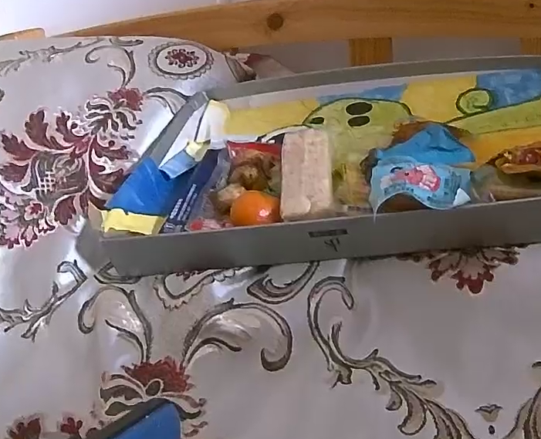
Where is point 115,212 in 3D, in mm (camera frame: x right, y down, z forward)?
(-111, -6, 403)

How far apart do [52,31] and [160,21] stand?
9.88 inches

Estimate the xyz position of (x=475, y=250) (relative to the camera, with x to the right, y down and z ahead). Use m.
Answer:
(0.123, 0.018, 0.334)

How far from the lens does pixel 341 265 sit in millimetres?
361

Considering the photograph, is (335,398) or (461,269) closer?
(335,398)

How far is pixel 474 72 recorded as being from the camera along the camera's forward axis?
0.513m

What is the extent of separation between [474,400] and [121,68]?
1.507 ft

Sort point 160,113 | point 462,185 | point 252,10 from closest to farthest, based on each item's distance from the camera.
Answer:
1. point 462,185
2. point 160,113
3. point 252,10

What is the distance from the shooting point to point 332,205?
14.10 inches

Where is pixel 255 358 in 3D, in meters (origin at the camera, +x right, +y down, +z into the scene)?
(-0.010, 0.081, 0.335)

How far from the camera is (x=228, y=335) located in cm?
34.1

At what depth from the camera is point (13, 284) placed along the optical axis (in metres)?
0.409

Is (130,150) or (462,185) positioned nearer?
(462,185)

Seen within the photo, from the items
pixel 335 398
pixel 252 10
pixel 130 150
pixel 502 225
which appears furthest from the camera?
pixel 252 10

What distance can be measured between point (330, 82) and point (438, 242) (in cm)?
26.3

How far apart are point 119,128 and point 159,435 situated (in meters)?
0.429

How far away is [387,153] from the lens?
403mm

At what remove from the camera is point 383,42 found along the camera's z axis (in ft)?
1.977

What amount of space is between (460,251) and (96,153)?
12.64 inches

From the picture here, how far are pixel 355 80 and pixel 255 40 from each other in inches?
6.21

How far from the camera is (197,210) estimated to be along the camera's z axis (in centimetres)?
41.8

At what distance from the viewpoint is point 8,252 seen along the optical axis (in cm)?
43.0

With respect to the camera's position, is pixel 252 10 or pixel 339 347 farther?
pixel 252 10
